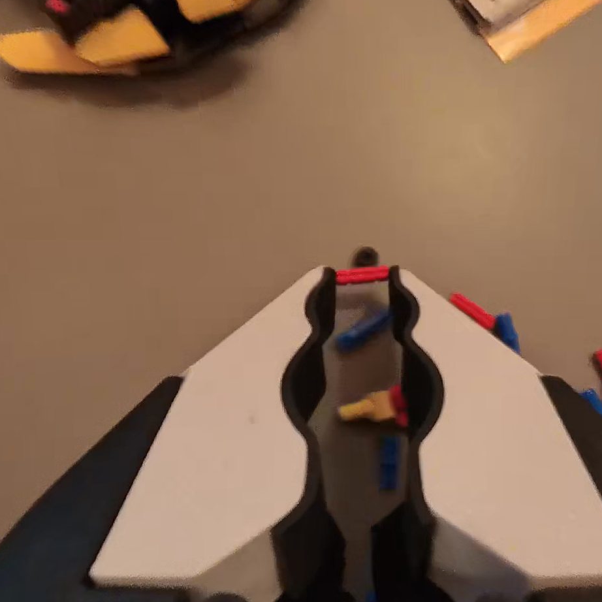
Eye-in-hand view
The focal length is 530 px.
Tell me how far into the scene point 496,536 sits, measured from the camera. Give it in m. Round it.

The distance between the lens and point 496,536 is 0.06 m.

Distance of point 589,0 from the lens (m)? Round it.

The distance from the camera to point 589,0 is 0.18 m.

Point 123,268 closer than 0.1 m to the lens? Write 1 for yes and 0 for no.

0

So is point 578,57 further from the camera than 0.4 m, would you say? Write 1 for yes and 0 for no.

0

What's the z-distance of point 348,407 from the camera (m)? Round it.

Point 348,407 lies at roughly 0.15 m from the camera.

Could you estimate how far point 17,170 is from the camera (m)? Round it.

The depth of point 17,170 is 0.17 m.

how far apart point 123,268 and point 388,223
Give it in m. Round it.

distance from point 123,268 to point 388,223 is roughly 0.08 m

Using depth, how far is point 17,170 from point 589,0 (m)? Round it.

Point 589,0 lies at a distance from point 17,170 of about 0.20 m.

